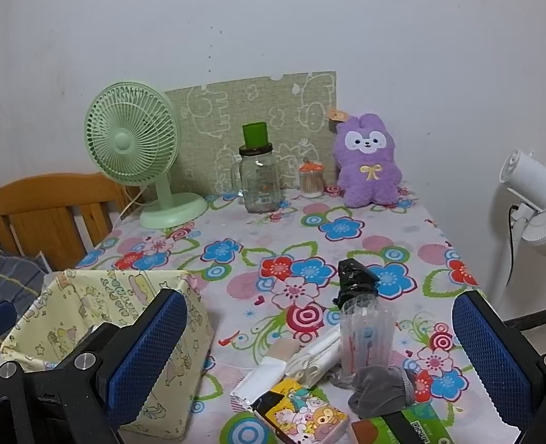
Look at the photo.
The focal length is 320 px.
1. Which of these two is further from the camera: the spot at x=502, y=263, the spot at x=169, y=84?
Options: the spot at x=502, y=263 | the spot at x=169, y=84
the spot at x=502, y=263
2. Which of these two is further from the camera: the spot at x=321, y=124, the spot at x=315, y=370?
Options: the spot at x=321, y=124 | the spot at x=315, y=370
the spot at x=321, y=124
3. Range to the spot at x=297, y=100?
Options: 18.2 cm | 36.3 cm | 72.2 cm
72.2 cm
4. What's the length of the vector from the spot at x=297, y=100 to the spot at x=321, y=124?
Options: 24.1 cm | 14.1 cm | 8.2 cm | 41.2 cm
8.2 cm
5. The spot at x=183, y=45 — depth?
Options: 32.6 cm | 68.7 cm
68.7 cm
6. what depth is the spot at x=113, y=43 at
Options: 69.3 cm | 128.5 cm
69.3 cm
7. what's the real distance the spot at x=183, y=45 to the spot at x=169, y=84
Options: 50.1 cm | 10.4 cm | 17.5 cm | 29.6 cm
10.4 cm
